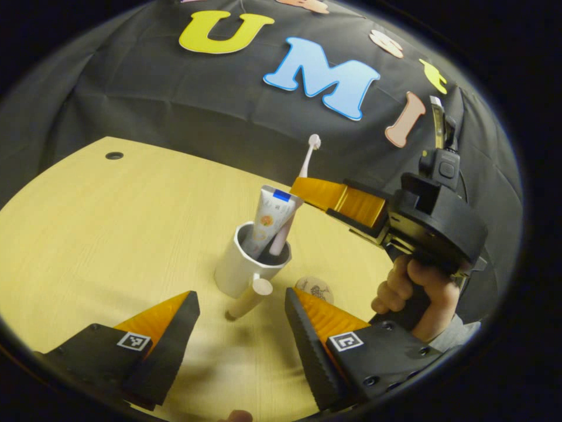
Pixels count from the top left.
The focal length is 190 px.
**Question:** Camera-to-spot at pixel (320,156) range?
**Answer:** 659mm

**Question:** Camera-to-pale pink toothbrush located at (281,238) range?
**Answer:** 219mm

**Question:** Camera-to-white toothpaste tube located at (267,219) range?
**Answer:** 203mm

